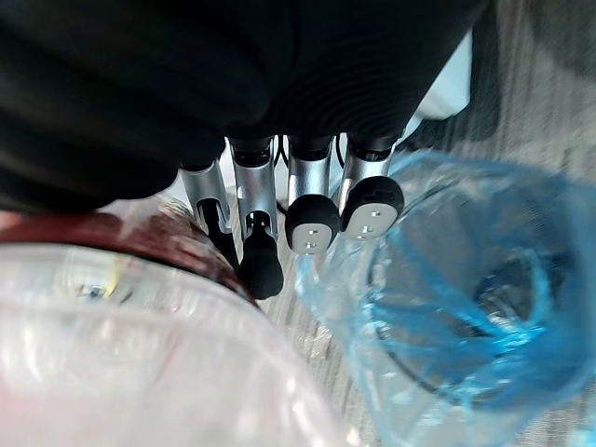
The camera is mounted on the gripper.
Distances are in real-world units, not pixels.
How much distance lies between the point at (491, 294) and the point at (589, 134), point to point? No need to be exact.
I'd say 265mm.

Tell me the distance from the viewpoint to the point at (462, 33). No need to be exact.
It's about 52mm away.

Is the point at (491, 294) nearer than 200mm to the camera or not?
No.

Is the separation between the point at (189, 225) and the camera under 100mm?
Yes.

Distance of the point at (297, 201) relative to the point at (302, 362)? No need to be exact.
Roughly 64mm in a straight line.

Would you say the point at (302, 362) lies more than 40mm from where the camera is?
Yes.

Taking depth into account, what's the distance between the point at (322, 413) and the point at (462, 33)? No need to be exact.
Estimated: 92mm.

